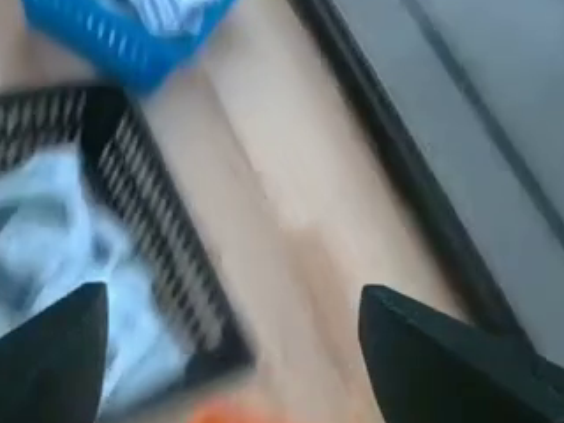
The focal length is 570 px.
the spot at pixel 446,245 z-depth: 15 in
the spot at pixel 182,94 z-depth: 14 in
the spot at pixel 136,288 z-depth: 10 in
the spot at pixel 32,76 z-depth: 12 in
